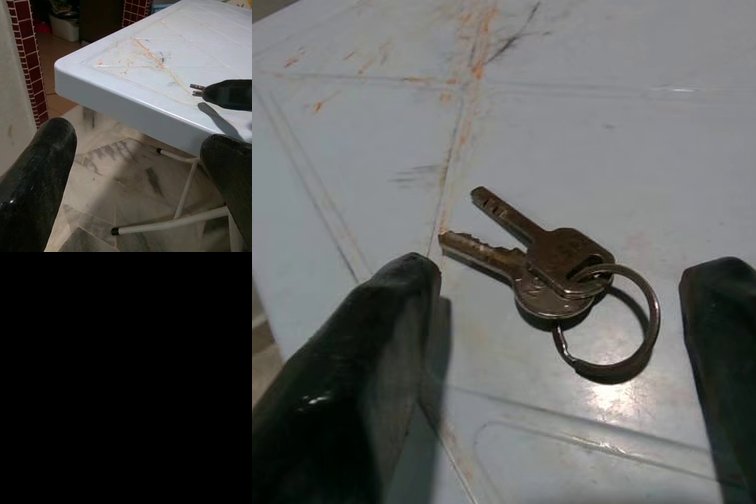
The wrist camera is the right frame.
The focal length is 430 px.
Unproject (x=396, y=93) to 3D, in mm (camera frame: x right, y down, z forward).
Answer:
(-40, -60, 160)

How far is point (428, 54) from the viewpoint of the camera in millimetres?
170

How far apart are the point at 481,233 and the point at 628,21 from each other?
0.107m

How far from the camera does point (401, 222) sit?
127mm

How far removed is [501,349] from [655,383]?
36 millimetres

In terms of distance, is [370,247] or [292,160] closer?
[370,247]

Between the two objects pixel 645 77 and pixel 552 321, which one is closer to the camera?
pixel 552 321

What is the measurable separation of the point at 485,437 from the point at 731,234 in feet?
0.257

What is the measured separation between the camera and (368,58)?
6.92 inches

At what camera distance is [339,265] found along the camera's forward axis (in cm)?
12.3

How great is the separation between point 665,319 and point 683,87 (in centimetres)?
8.3

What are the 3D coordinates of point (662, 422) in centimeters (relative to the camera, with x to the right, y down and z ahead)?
(3.3, 3.6, 8.7)

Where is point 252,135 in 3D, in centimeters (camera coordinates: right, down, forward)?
(-9.5, -4.4, 16.2)

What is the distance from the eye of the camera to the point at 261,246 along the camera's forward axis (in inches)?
5.21

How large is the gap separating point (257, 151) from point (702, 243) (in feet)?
0.503

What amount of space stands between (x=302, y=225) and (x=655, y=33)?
0.460 feet

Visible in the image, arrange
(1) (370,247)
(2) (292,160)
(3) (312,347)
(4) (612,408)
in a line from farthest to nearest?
(2) (292,160) → (1) (370,247) → (4) (612,408) → (3) (312,347)

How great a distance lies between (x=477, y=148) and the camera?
0.138m

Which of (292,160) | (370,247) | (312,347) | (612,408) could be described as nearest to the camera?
(312,347)

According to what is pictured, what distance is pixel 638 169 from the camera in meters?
0.122

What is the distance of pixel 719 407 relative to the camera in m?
0.084

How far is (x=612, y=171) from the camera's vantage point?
0.123m
